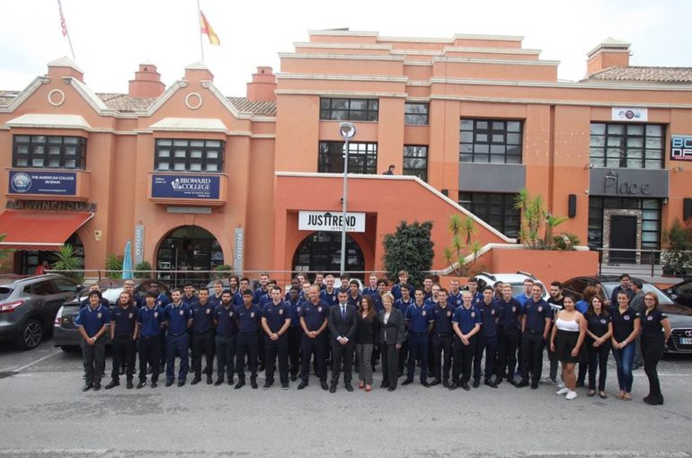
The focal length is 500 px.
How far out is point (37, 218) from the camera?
20.9 metres

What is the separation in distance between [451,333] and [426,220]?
979cm

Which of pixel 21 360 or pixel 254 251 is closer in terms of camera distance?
pixel 21 360

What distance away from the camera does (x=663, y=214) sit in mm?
21844

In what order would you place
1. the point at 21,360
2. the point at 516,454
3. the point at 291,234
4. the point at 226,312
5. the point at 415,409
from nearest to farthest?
the point at 516,454 < the point at 415,409 < the point at 226,312 < the point at 21,360 < the point at 291,234

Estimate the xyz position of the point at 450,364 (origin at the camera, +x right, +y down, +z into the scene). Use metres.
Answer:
(1.81, 2.34, 8.73)

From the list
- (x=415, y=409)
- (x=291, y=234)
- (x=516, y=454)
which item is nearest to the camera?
(x=516, y=454)

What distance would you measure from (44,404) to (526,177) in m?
19.2

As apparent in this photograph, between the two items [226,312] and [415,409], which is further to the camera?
[226,312]

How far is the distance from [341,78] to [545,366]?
15098 millimetres

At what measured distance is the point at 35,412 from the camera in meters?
7.28

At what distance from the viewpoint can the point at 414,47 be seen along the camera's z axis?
25.7 m

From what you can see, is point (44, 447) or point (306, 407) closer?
point (44, 447)

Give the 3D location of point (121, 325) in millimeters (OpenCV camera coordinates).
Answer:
(-3827, 1649, 8609)

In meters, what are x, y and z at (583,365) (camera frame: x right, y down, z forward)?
(3.97, 2.27, 8.41)

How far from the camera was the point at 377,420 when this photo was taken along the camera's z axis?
6.96 metres

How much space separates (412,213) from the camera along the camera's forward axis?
18328mm

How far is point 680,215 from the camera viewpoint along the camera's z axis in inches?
848

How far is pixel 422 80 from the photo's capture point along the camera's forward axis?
22.2 metres

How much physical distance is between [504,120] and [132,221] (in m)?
16.8

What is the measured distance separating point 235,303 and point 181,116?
14.1 m

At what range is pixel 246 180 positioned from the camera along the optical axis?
21.5 m

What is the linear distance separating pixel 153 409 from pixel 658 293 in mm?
10993
